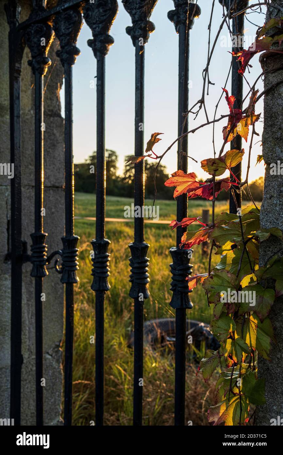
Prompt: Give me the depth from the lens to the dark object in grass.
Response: Looks like 4.16 metres.

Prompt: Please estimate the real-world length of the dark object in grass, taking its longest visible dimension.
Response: 0.62 metres, roughly.

